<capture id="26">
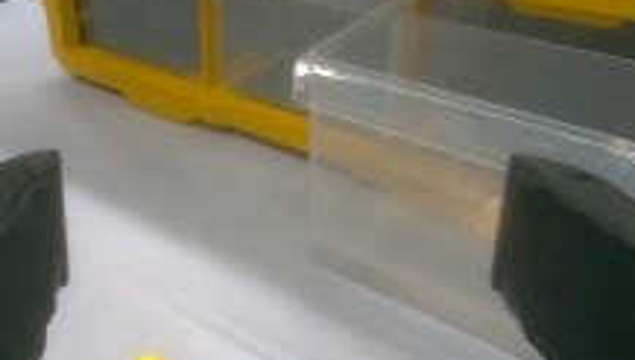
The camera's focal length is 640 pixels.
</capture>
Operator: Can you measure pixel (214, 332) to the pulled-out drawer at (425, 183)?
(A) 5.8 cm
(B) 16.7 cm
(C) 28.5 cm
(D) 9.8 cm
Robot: D
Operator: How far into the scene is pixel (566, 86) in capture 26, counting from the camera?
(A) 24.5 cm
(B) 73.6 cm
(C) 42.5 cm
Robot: A
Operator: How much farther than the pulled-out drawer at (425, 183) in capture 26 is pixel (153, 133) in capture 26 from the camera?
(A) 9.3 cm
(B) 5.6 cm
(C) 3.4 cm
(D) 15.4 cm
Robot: D
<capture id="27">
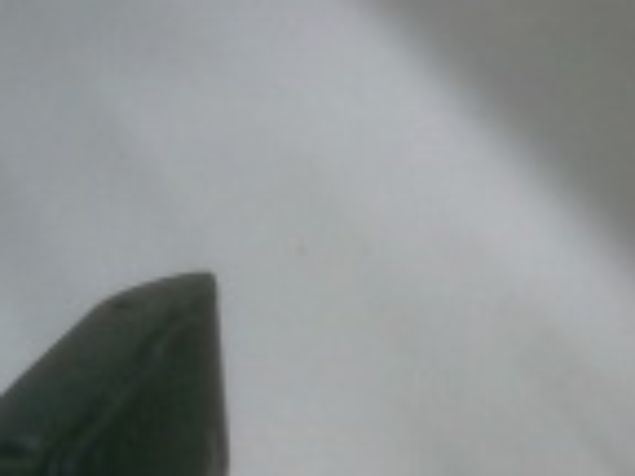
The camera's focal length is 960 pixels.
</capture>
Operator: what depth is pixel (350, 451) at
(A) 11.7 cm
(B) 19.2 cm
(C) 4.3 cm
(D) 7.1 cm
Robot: B
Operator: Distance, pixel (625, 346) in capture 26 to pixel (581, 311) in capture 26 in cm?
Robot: 0.8 cm
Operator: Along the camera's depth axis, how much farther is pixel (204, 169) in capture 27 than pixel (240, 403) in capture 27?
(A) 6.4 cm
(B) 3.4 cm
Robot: B
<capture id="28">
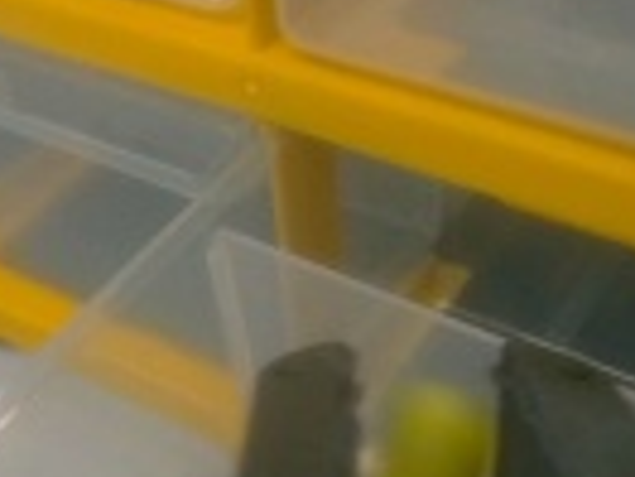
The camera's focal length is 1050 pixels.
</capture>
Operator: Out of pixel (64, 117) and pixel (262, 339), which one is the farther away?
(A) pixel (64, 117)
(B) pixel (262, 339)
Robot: A
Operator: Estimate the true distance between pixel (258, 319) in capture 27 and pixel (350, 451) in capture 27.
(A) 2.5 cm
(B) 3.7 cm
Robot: B
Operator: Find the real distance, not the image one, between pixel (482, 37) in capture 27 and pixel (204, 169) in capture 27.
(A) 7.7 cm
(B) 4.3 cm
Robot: A
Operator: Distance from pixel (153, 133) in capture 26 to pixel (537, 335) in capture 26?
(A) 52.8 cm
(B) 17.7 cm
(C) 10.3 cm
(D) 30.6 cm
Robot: D
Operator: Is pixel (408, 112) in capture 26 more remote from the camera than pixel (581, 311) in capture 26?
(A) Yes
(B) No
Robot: A
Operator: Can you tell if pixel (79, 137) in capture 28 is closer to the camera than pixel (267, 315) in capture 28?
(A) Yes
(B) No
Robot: B
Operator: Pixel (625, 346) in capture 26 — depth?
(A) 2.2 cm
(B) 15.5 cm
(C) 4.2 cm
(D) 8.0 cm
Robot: D
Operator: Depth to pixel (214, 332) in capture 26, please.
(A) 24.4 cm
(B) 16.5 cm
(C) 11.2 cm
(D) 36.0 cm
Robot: A
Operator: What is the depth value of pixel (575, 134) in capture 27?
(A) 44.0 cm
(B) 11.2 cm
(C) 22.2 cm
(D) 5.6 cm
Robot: C
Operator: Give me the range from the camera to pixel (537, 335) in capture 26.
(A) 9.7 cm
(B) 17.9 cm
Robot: A
